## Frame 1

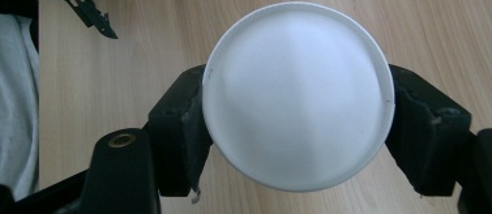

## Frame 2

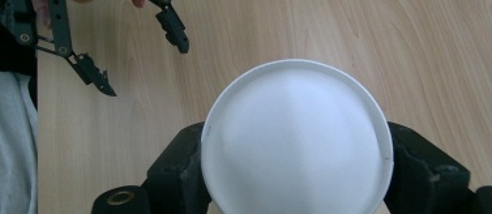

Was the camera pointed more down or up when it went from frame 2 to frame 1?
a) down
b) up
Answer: a
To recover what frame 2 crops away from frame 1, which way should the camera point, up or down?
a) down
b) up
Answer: a
